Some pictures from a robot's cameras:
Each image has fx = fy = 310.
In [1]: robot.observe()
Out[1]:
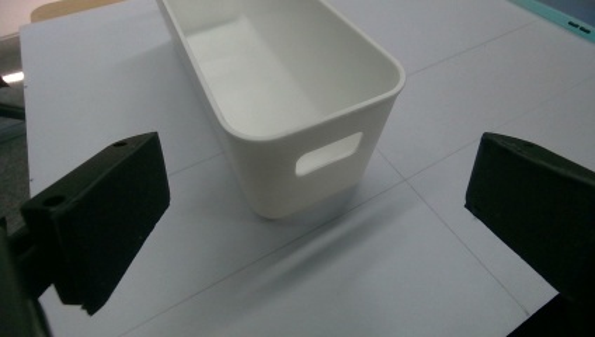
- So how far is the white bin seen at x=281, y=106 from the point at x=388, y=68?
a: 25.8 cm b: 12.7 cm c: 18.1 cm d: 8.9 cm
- b
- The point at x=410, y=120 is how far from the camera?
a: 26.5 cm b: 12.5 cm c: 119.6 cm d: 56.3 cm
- a
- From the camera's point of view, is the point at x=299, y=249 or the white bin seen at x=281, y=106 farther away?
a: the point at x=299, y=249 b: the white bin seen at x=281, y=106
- b
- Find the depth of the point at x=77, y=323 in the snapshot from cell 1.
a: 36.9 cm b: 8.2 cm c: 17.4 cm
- c
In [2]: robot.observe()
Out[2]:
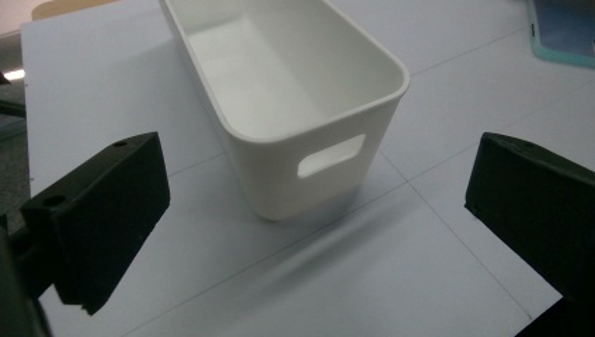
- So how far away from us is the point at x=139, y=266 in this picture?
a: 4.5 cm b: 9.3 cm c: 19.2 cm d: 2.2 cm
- c
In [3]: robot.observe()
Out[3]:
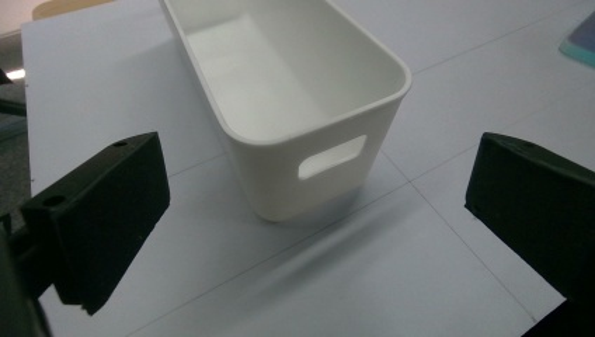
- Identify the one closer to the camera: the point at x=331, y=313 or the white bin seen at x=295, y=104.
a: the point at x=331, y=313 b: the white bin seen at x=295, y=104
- a
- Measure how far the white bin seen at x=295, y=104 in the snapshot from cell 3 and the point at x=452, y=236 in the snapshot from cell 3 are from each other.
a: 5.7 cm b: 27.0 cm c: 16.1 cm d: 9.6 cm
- c
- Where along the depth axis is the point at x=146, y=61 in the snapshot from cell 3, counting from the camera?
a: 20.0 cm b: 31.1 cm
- b
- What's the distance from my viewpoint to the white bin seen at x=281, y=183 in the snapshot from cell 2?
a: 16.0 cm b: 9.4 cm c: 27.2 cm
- a
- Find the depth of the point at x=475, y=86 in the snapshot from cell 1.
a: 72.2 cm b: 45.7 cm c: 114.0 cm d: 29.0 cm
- d
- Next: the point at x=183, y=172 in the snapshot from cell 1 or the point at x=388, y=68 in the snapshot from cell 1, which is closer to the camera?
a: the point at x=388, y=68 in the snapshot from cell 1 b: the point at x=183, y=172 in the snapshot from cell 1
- a
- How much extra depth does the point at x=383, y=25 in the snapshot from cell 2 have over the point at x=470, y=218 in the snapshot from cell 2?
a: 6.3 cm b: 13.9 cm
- b
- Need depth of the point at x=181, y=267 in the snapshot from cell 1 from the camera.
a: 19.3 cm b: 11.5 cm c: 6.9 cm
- a
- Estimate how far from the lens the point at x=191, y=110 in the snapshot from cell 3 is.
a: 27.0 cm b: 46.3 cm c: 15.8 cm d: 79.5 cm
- a
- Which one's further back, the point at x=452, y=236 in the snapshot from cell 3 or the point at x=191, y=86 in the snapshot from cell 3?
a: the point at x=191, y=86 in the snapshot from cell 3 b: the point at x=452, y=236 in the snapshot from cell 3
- a
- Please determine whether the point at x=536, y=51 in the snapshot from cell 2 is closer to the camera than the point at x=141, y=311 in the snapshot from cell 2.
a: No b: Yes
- a
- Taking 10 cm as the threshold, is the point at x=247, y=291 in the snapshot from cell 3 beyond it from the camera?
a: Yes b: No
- a
